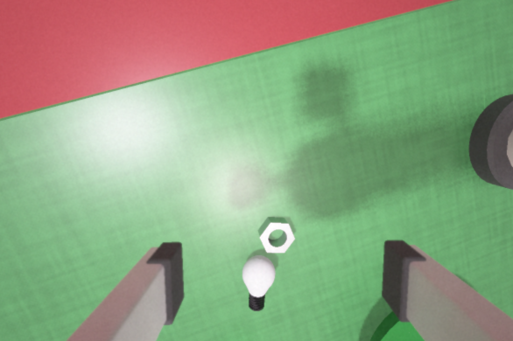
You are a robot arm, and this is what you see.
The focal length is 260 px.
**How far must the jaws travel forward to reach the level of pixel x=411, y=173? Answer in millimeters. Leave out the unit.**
128

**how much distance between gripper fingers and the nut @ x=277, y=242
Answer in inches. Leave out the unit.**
4.4

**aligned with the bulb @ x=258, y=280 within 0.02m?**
Nope.

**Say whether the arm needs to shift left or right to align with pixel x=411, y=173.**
right

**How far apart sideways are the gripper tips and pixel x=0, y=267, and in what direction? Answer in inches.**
8.1 left

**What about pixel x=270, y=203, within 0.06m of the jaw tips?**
Nope.

